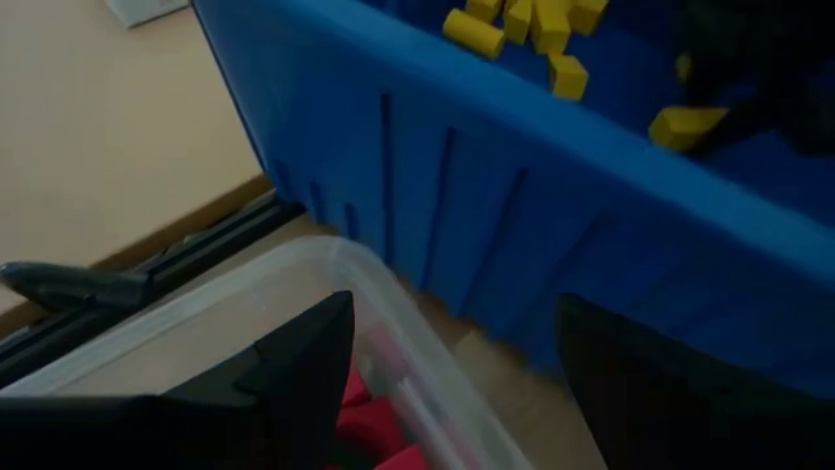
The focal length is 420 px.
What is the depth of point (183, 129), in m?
0.422
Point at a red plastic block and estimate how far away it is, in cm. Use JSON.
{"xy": [367, 423], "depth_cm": 22.3}
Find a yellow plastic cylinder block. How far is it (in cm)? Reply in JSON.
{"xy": [467, 30], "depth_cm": 41.2}
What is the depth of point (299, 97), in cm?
19.5
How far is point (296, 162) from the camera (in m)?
0.261
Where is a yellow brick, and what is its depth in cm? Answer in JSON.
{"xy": [680, 124], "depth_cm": 36.1}
